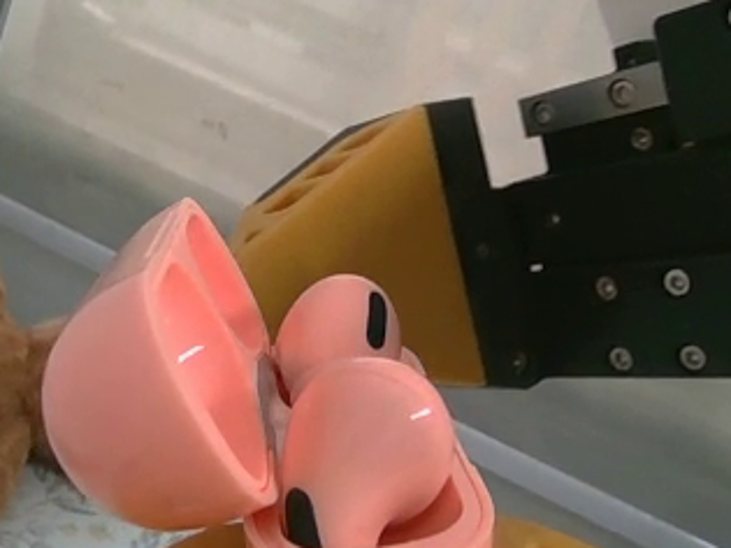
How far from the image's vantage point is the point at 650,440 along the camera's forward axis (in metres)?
0.78

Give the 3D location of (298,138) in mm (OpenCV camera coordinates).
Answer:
(-60, -121, 806)

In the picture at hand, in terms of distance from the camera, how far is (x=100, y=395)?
6.8 centimetres

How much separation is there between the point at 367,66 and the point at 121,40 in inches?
9.18

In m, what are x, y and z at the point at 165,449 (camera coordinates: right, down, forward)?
(-0.015, 0.013, 0.067)

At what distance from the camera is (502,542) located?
0.08m

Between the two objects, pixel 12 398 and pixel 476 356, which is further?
pixel 12 398

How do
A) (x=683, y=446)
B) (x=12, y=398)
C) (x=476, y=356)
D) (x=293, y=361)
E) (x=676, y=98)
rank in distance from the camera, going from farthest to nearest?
1. (x=683, y=446)
2. (x=12, y=398)
3. (x=476, y=356)
4. (x=676, y=98)
5. (x=293, y=361)

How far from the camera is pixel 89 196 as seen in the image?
2.863 feet

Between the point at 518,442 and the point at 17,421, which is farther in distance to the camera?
the point at 518,442

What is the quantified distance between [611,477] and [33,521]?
18.57 inches

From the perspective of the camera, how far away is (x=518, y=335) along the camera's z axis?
0.20 metres

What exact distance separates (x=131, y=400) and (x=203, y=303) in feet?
0.07

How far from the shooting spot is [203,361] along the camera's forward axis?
3.16 inches

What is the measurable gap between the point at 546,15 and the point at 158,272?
2.322 ft

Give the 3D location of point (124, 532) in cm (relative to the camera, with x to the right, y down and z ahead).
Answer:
(-15.9, 17.0, 60.5)

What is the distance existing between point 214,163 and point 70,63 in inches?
6.62

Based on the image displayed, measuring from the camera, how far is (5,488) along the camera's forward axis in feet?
1.85

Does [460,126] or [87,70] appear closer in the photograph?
[460,126]

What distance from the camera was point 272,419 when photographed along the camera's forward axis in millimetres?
86

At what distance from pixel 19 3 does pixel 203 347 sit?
2.810ft

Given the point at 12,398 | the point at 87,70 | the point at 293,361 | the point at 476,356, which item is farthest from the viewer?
the point at 87,70

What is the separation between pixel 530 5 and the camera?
0.73m
